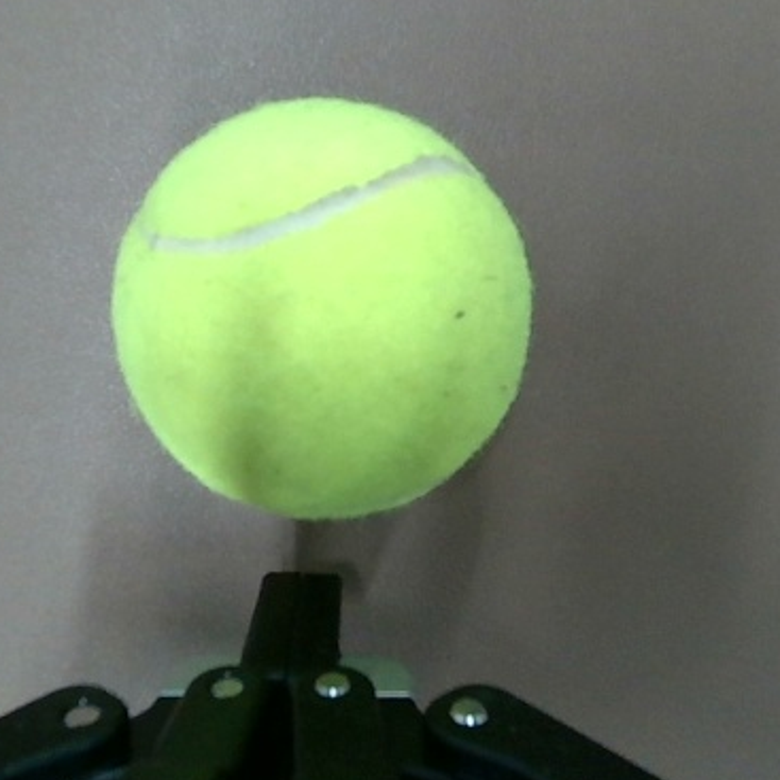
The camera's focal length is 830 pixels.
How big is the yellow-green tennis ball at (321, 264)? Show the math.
Actual size ~ 6.3 cm
Opposite edges: (321, 98), (321, 517)
Size in the image = 517 - 98 = 419 px
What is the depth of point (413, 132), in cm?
12.1
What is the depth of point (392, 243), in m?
0.109
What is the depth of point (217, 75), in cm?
16.7
